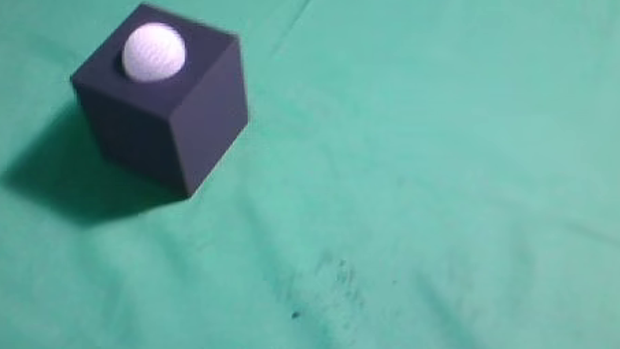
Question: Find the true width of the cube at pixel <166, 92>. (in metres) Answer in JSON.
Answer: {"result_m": 0.116}

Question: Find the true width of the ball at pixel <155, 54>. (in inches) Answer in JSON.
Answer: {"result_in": 1.5}

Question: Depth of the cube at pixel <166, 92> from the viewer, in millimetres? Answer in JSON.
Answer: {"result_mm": 416}

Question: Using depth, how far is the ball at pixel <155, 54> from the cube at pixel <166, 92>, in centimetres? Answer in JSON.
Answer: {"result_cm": 2.4}

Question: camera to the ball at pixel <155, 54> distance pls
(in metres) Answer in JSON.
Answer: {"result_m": 0.416}

